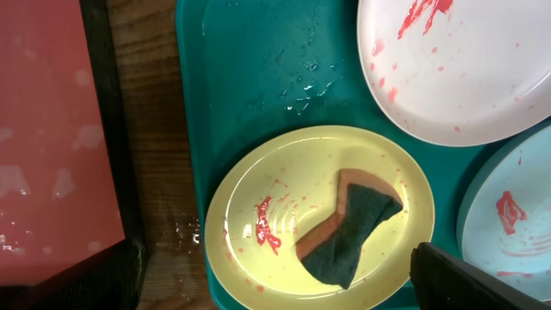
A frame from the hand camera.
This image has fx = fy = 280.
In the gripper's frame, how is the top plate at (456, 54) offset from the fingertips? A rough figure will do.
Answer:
right: 0.13m, then up: 0.05m, then forward: 0.14m
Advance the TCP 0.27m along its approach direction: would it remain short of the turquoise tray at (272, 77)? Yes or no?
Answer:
no
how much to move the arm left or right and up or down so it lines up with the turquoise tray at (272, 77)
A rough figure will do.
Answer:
left: 0.00m, then up: 0.03m
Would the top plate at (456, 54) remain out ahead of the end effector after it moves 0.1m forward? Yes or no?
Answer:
yes
